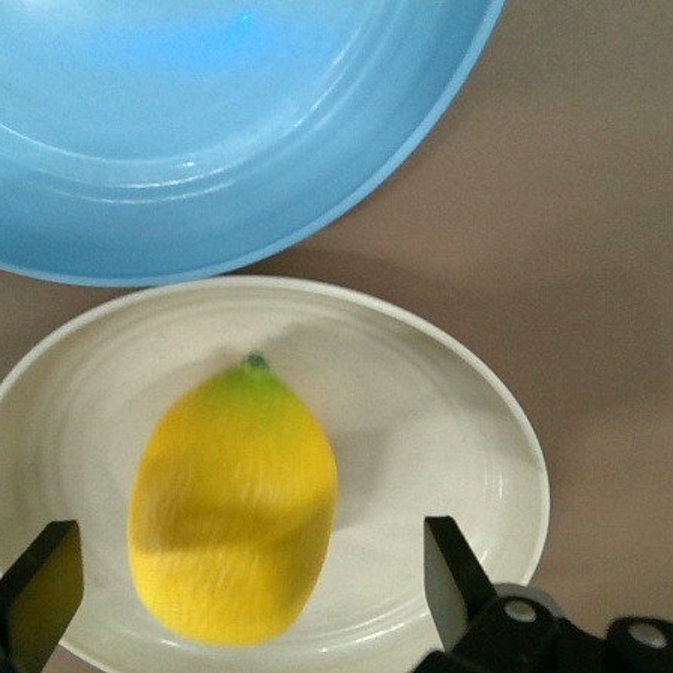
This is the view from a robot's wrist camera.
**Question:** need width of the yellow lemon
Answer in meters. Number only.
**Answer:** 0.063

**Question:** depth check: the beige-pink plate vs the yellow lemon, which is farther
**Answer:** beige-pink plate

